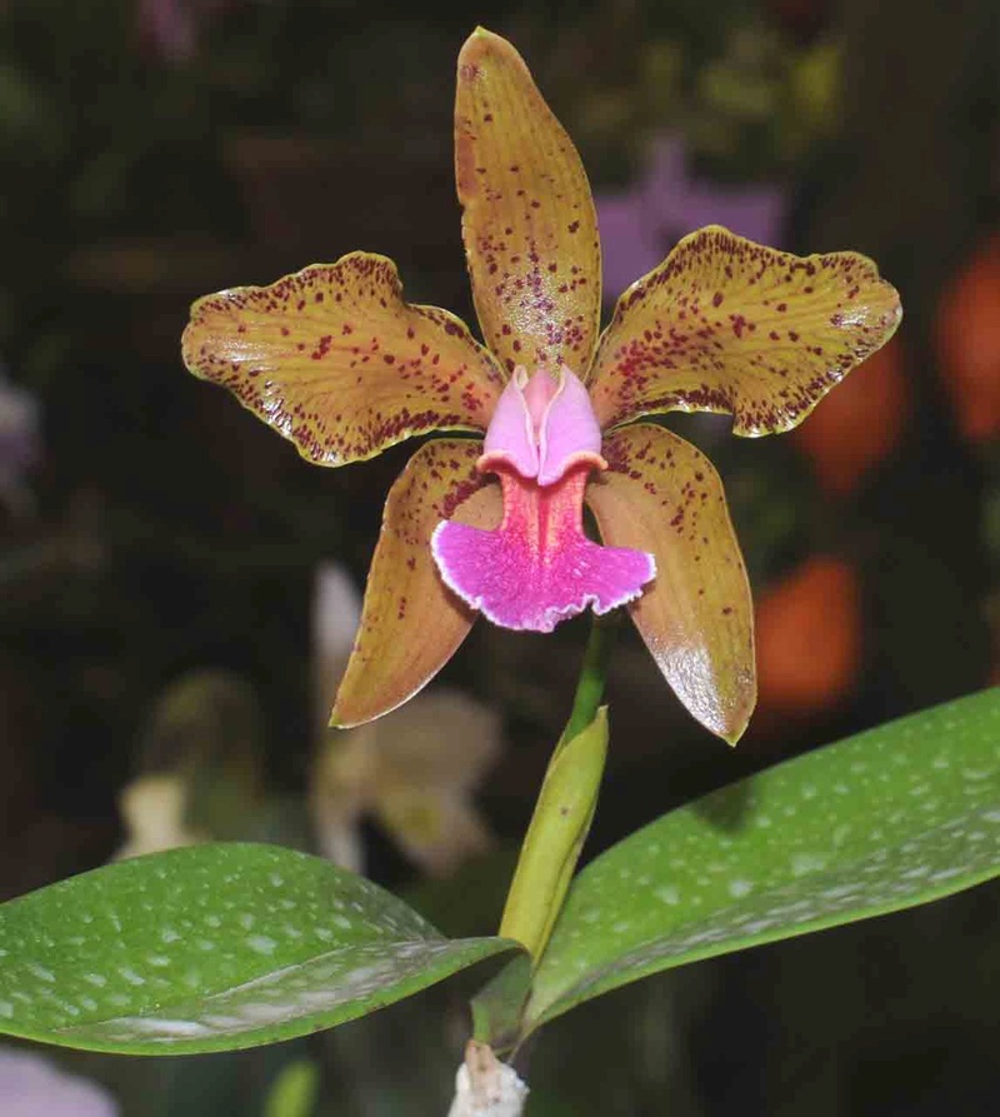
Judging from the image, the lower petal located at 689,571 is about 3.9 cm long.
Width-wise, the lower petal located at 689,571 comes in at 1.4 cm.
From the blurred white flower located at 395,757 to the green flower stem located at 563,807 it is 21.3 cm.
